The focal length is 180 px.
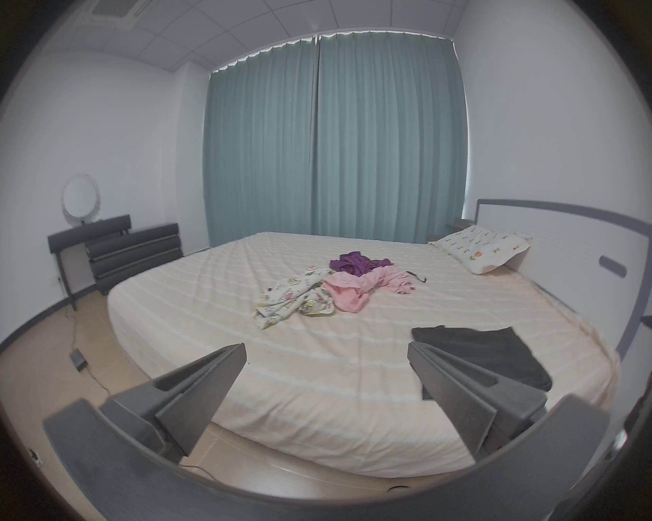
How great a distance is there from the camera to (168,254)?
1791 millimetres

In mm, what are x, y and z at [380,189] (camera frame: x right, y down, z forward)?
(555, -720, 1669)

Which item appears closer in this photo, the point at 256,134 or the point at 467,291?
the point at 467,291

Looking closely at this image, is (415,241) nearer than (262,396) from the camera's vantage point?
No

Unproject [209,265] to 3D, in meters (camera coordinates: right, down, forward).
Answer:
(-0.603, 0.022, 0.812)

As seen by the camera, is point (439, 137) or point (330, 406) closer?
point (330, 406)

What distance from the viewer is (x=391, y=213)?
1.719 meters

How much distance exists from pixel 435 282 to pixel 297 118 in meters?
2.064

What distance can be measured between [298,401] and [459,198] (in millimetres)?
2114

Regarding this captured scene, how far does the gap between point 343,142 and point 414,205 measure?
970 mm

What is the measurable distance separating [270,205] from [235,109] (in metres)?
1.457

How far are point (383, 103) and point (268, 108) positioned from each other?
4.280ft

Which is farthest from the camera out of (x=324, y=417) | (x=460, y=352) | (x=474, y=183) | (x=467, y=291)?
(x=474, y=183)

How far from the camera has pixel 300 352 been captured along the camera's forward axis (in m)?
0.359

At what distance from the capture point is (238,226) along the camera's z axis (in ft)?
7.107

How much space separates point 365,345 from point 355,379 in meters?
0.098

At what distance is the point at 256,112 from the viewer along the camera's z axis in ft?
5.472

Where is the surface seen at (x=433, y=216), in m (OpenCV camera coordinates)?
(1.139, -0.468, 1.657)

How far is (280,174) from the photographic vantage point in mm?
1839

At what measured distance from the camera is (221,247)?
3.753 feet

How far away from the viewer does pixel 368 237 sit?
6.065ft

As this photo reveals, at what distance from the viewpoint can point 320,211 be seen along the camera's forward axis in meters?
1.878

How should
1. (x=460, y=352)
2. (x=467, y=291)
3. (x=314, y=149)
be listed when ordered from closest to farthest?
(x=460, y=352) → (x=467, y=291) → (x=314, y=149)
